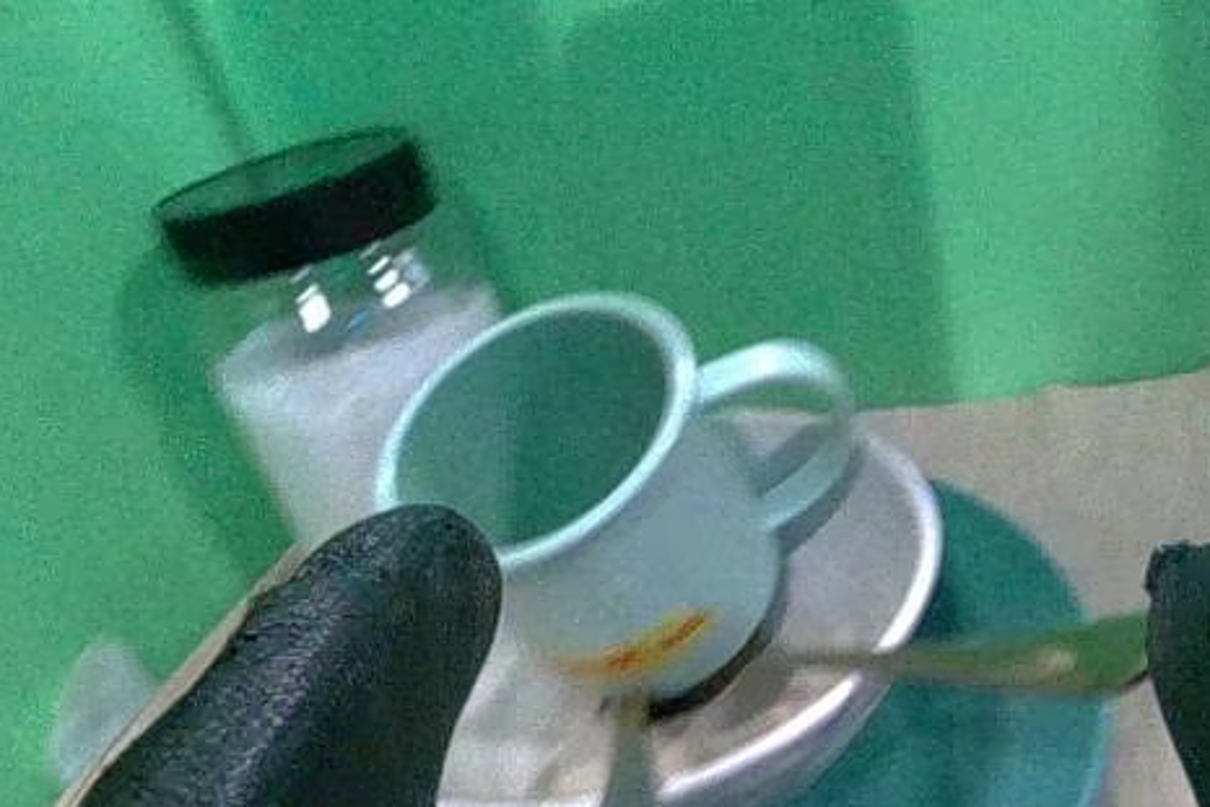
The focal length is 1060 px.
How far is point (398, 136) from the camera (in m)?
0.371
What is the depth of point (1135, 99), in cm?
35.5
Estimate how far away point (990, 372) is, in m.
0.420
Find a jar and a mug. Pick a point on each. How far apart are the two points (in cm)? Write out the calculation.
Jar: at (328, 323), depth ~ 35.0 cm
Mug: at (624, 566), depth ~ 23.0 cm
Offset in the image plane ~ 13.1 cm
Depth offset = 35.0 - 23.0 = 12.0 cm
Distance = sqrt(offset in the image plane**2 + depth offset**2) = sqrt(13.1**2 + 12.0**2) = 17.8 cm
